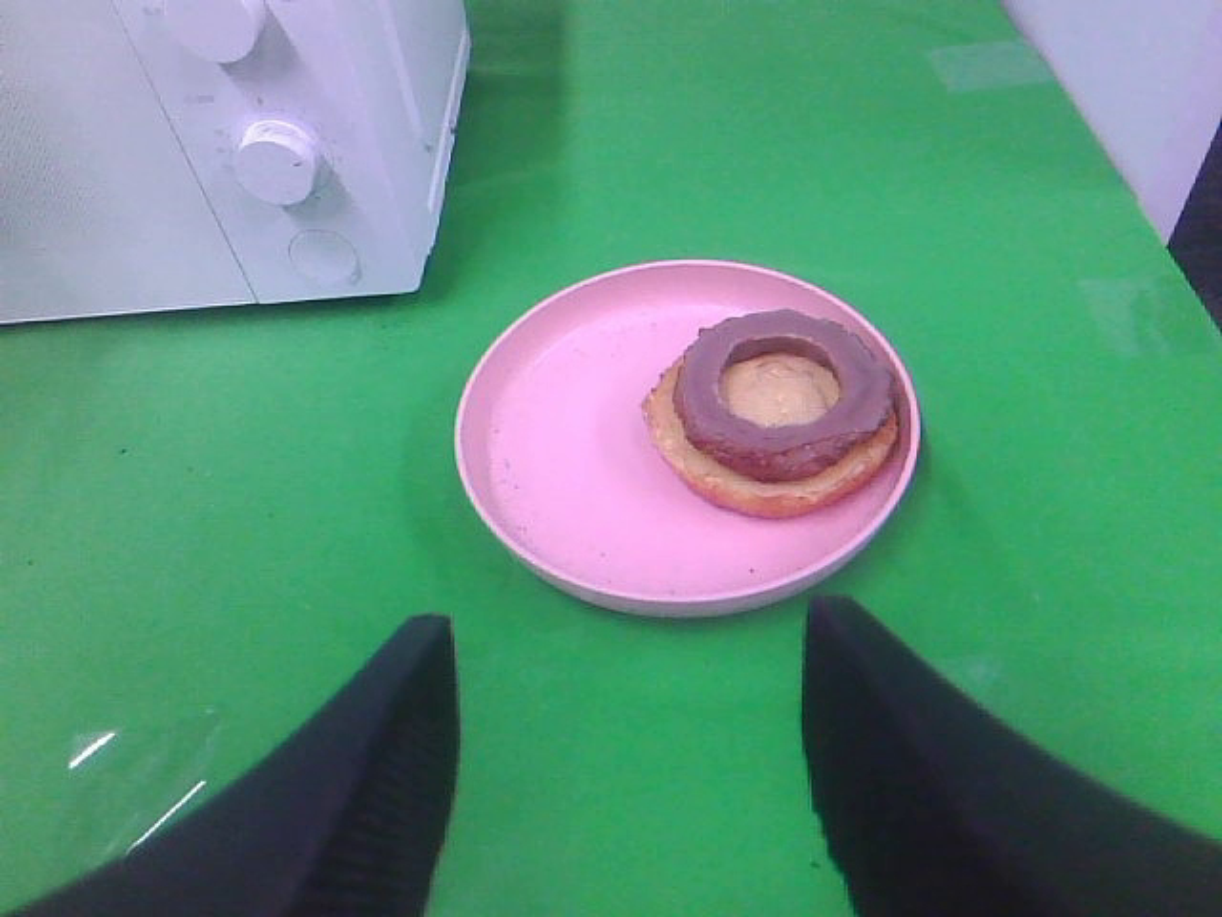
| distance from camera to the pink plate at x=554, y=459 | 462 mm. |
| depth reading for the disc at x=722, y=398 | 437 mm. |
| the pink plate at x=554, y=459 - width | 211 mm. |
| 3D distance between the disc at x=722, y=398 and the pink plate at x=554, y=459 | 87 mm. |
